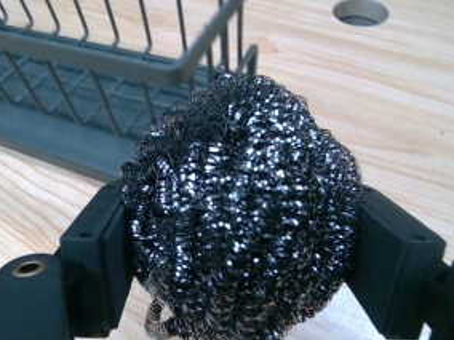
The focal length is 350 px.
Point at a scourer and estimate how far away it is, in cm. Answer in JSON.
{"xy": [242, 189], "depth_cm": 7.1}
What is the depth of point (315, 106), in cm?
25.8
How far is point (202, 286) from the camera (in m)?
0.071
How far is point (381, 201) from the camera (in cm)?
8.7
